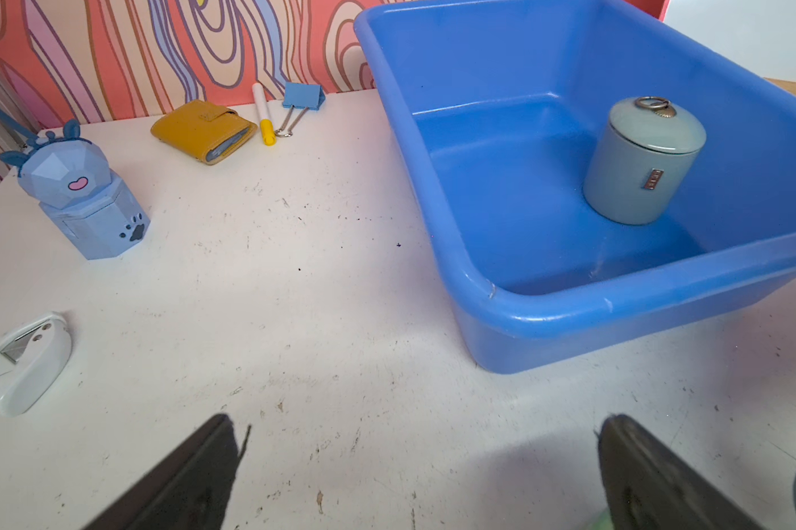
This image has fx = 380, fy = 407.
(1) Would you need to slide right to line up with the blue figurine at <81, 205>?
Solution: No
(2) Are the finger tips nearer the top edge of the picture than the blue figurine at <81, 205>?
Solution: No
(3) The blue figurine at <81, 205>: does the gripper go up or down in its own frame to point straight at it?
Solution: Down
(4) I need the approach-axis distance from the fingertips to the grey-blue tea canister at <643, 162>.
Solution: About 24.8cm
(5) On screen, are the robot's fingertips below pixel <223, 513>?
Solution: No
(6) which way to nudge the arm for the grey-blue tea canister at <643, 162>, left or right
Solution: Right
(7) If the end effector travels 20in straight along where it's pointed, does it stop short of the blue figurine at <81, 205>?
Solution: No
